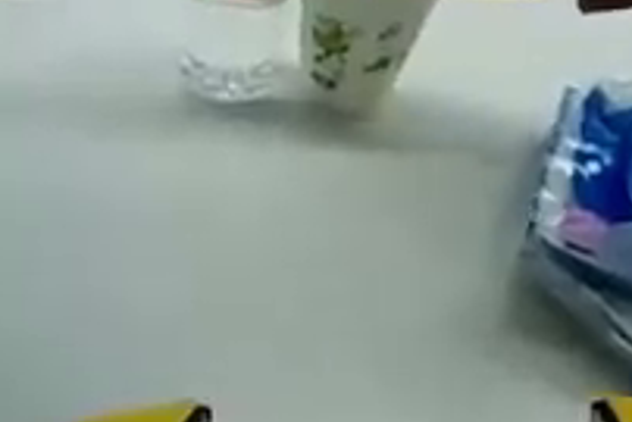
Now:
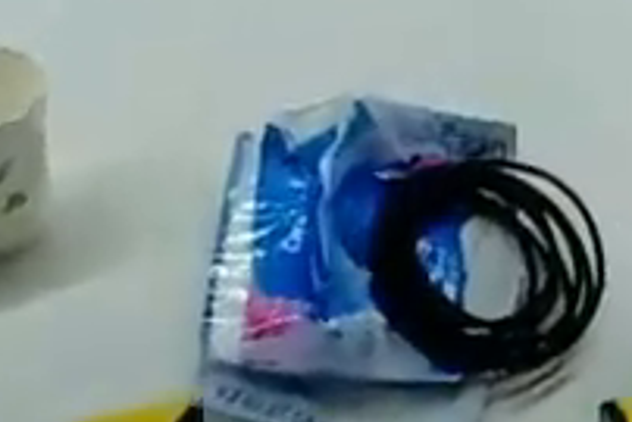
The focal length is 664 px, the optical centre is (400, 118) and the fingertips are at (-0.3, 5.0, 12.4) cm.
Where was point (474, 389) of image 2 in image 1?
out of view
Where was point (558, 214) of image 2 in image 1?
out of view
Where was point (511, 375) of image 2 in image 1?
out of view
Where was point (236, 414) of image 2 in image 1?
[559, 278]
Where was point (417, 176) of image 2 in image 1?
out of view
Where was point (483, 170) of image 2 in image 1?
out of view
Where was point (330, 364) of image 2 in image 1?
out of view
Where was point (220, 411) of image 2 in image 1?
[547, 272]
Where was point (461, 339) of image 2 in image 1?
out of view
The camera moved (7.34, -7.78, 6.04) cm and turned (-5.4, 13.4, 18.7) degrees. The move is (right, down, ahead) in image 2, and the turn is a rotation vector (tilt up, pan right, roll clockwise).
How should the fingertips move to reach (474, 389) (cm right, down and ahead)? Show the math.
Same point in image 1: out of view, so can't triangulate
Estimated depth ~ 25.4 cm
Right of the camera ~ 3.0 cm
Down from the camera ~ 11.1 cm
Offset = (right, down, depth) - fingertips = (3.0, 11.1, 25.4) - (-0.3, 5.0, 12.4) = (3.3, 6.1, 13.0) cm
Between the fingers? no
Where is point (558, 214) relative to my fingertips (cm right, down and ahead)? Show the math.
Same point in image 1: out of view, so can't triangulate
Estimated depth ~ 31.8 cm
Right of the camera ~ 7.8 cm
Down from the camera ~ 4.7 cm
Offset = (right, down, depth) - fingertips = (7.8, 4.7, 31.8) - (-0.3, 5.0, 12.4) = (8.1, -0.3, 19.4) cm
Between the fingers? no
